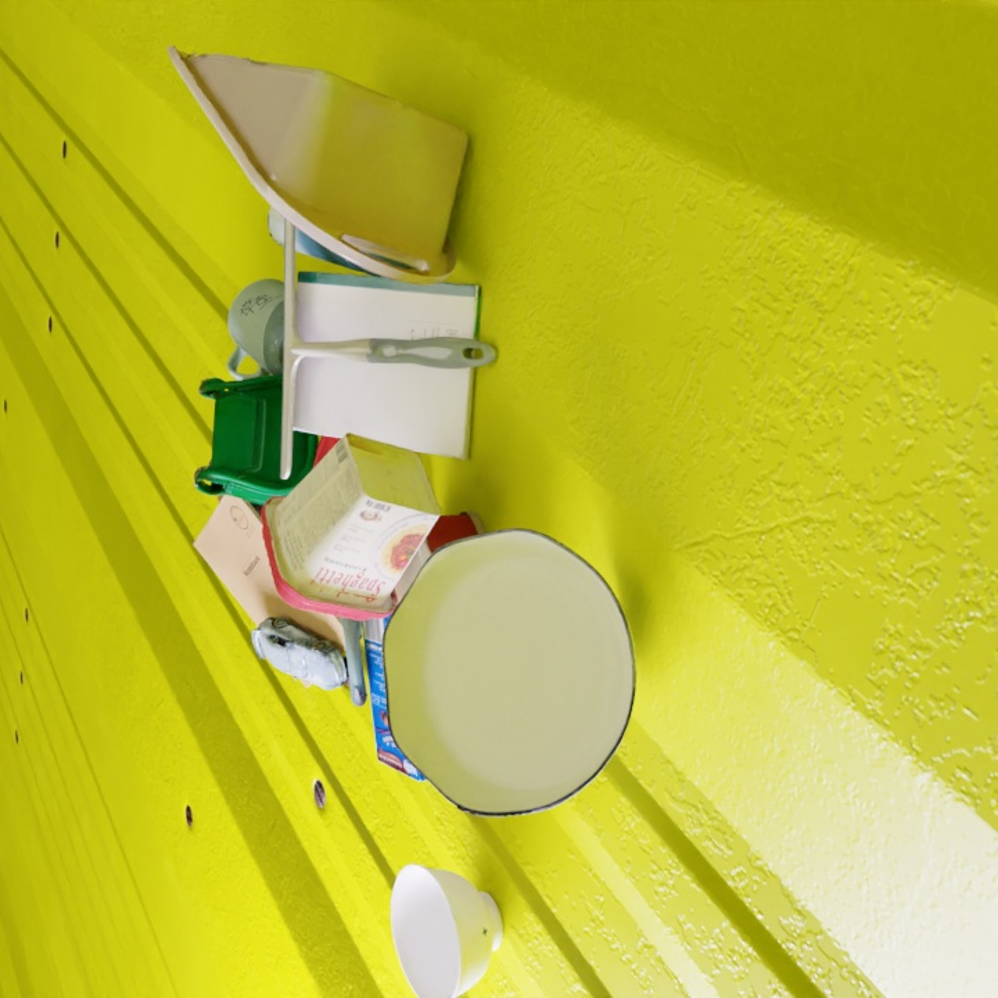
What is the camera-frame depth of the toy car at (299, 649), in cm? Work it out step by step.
Opposite edges: (251, 631), (347, 681)
Actual size across the line of sight ~ 11.3 cm
Size in pixels = sqrt((347 - 251)**2 + (681 - 631)**2) = 108 px
Focal length ~ 1270 px
Depth = focal length * actual size / size in pixels = 1270 * 11.3 / 108 = 132.9 cm
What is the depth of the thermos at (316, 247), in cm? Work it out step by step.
Opposite edges: (269, 209), (368, 272)
Actual size across the line of sight ~ 11.3 cm
Size in pixels = sqrt((368 - 269)**2 + (272 - 209)**2) = 117 px
Depth = focal length * actual size / size in pixels = 1270 * 11.3 / 117 = 122.7 cm
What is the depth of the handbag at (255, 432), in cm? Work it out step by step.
Opposite edges: (258, 375), (257, 506)
Actual size across the line of sight ~ 13.0 cm
Size in pixels = sqrt((258 - 257)**2 + (506 - 375)**2) = 131 px
Depth = focal length * actual size / size in pixels = 1270 * 13.0 / 131 = 126.0 cm
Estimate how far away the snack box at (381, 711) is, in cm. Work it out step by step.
Opposite edges: (369, 622), (403, 774)
Actual size across the line of sight ~ 14.5 cm
Size in pixels = sqrt((403 - 369)**2 + (774 - 622)**2) = 156 px
Depth = focal length * actual size / size in pixels = 1270 * 14.5 / 156 = 118.0 cm
